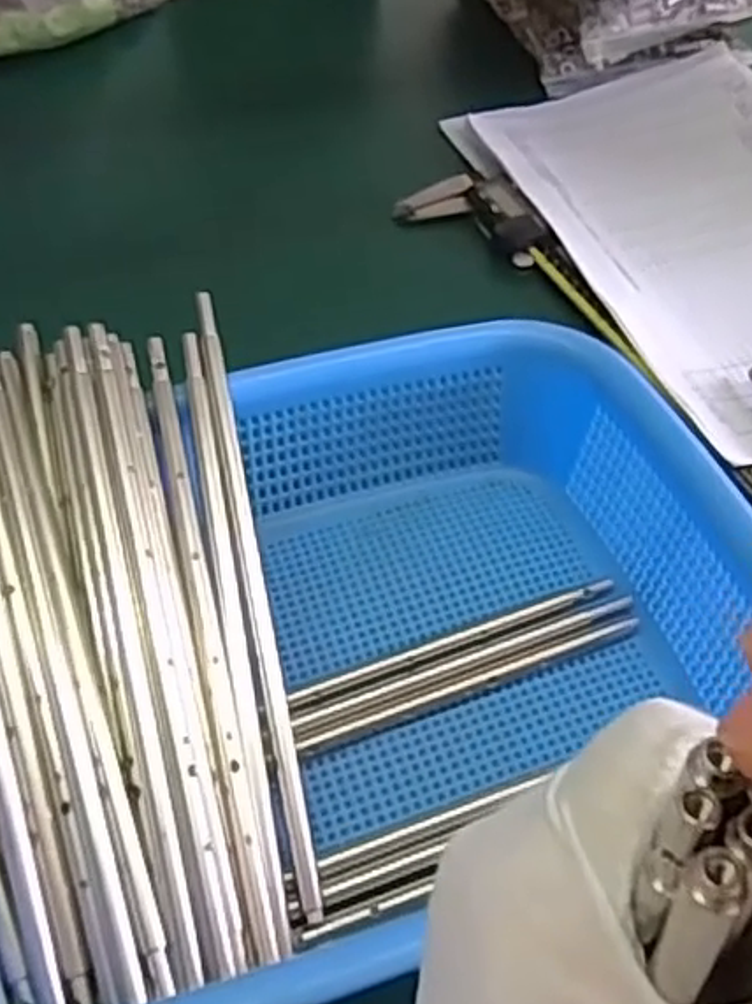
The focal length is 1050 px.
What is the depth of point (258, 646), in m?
0.361
